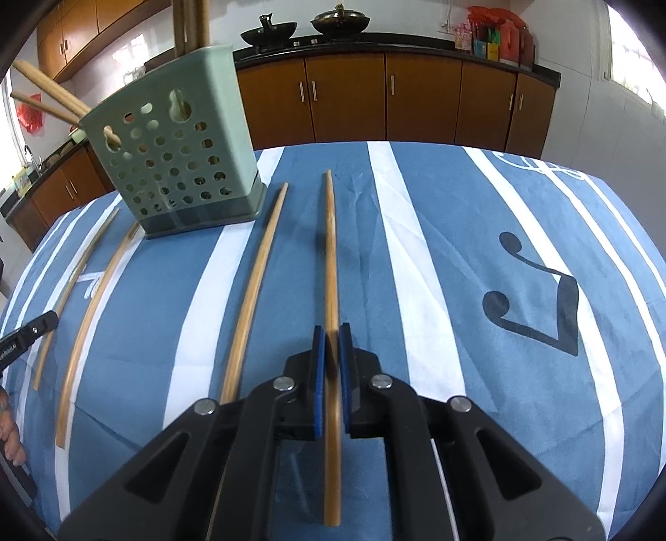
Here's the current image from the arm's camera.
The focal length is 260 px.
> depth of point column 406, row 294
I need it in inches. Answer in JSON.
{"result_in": 6}
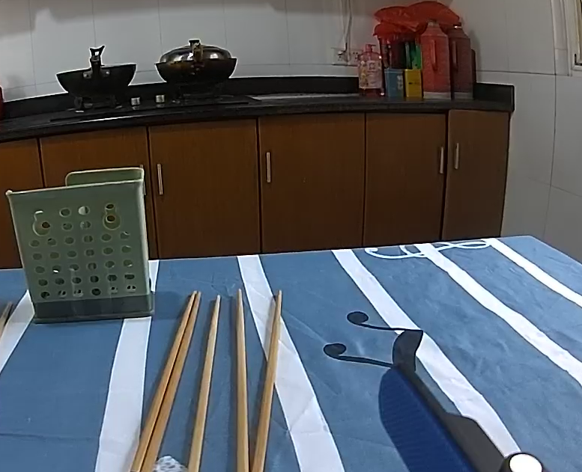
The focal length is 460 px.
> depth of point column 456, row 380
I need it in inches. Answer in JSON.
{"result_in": 14}
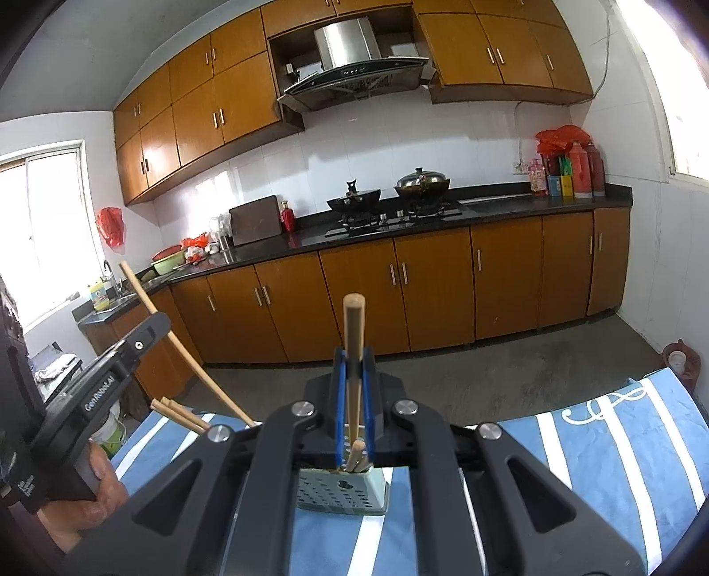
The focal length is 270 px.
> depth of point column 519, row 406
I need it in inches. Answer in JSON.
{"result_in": 40}
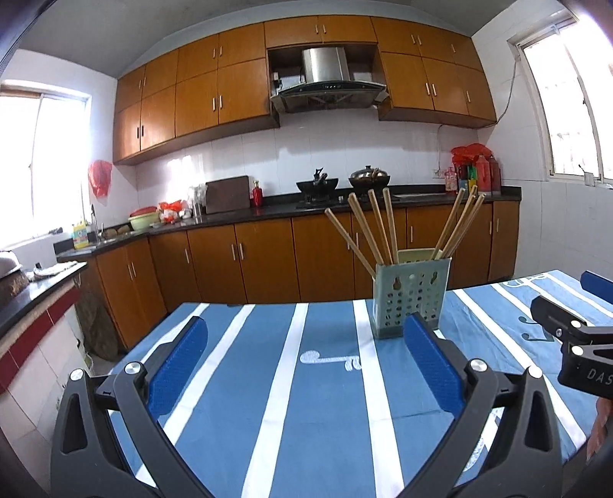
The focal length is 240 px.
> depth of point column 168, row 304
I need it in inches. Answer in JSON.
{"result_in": 67}
